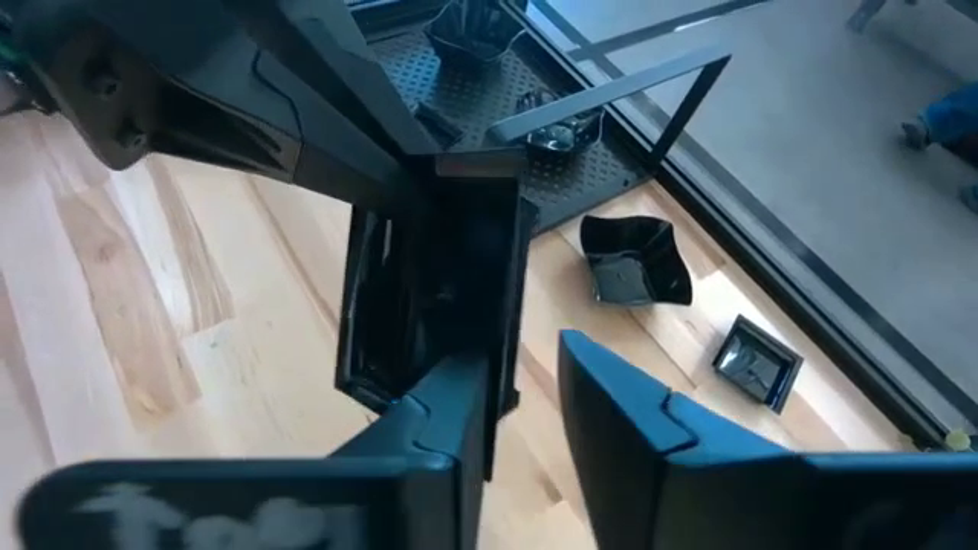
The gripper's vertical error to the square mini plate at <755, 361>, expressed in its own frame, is 16.0 cm down.
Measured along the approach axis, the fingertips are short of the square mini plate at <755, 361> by 26.4 cm.
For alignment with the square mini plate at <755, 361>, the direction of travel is right.
